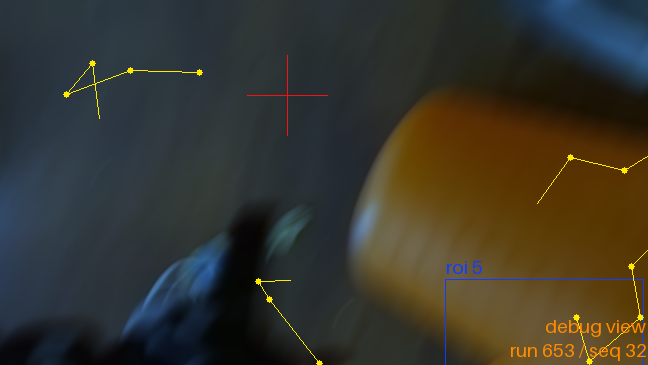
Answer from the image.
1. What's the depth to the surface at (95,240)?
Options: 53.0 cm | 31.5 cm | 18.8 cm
31.5 cm
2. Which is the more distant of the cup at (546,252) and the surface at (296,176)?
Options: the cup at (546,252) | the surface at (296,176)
the surface at (296,176)
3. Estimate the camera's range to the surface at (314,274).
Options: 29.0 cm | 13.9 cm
29.0 cm
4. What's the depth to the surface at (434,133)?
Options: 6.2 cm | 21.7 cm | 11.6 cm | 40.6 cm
21.7 cm
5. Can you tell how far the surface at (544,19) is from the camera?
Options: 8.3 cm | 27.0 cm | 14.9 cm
14.9 cm
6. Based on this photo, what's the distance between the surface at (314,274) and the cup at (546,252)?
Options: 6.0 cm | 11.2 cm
11.2 cm
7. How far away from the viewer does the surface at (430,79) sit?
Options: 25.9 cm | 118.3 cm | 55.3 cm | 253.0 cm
25.9 cm
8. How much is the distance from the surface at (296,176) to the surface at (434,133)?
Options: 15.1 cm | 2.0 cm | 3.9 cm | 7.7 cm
7.7 cm
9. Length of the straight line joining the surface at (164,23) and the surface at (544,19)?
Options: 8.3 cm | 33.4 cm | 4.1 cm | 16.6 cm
16.6 cm
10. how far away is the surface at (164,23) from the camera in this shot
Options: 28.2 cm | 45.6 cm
28.2 cm
